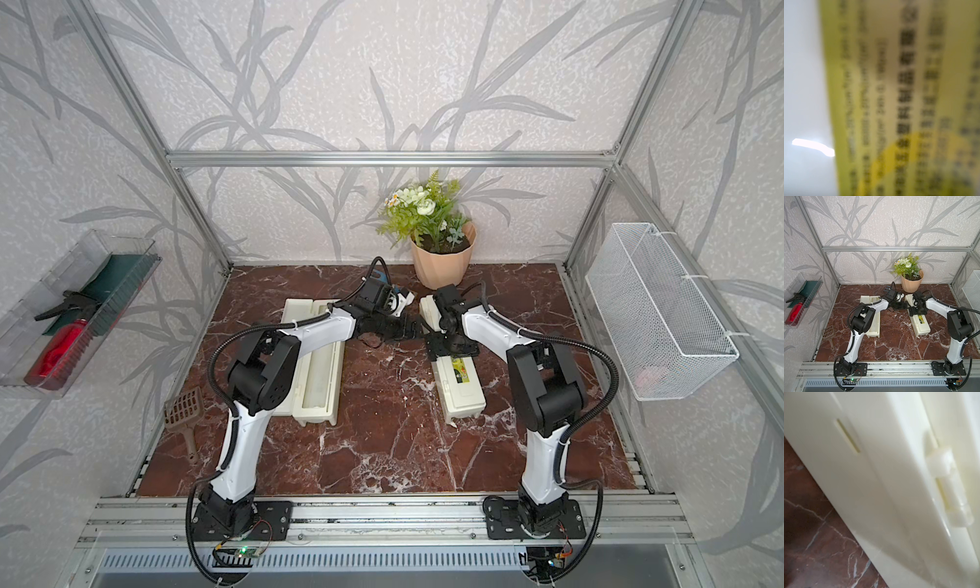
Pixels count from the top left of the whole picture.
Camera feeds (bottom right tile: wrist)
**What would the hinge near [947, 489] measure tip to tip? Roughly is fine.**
33 mm

